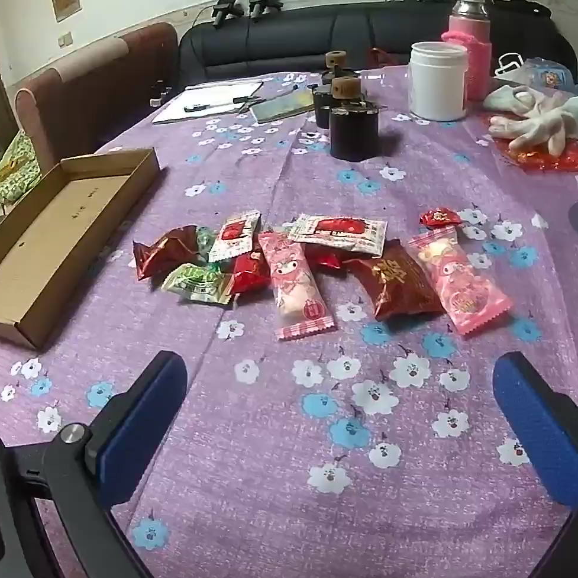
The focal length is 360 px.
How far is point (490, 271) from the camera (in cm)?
27.0
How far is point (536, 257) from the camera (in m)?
0.27
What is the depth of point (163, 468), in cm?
16.8
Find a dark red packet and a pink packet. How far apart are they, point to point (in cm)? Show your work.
Dark red packet: pixel (397, 287), depth: about 24.2 cm
Pink packet: pixel (302, 309), depth: about 24.4 cm
Gap in the image plane: about 6.6 cm
Depth gap = 24.4 - 24.2 = 0.2 cm
Distance = sqrt(gap in the image plane^2 + depth gap^2) = sqrt(6.6^2 + 0.2^2) = 6.6 cm
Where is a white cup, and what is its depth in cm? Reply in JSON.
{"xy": [436, 65], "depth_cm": 43.8}
